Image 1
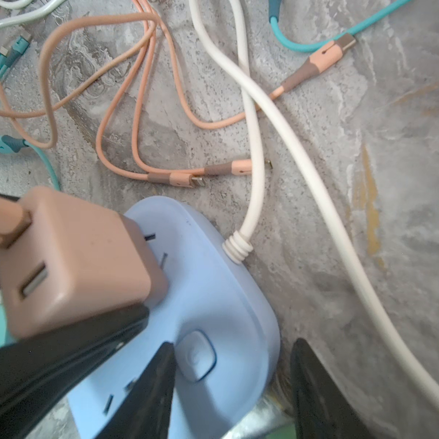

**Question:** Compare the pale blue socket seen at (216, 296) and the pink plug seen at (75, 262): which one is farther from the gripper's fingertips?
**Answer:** the pink plug

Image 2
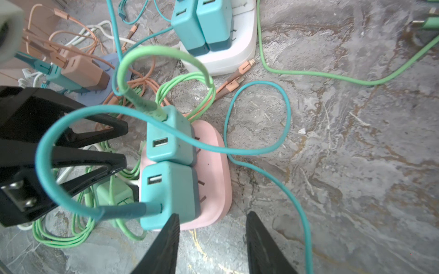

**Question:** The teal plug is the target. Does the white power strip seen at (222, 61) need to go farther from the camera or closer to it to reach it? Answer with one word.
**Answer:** closer

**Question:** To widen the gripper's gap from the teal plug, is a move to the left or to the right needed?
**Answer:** right

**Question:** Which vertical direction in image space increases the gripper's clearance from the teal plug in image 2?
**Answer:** down

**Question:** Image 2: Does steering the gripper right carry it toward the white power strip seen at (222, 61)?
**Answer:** yes

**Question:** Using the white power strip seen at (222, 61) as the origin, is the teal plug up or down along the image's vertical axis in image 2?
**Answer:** down

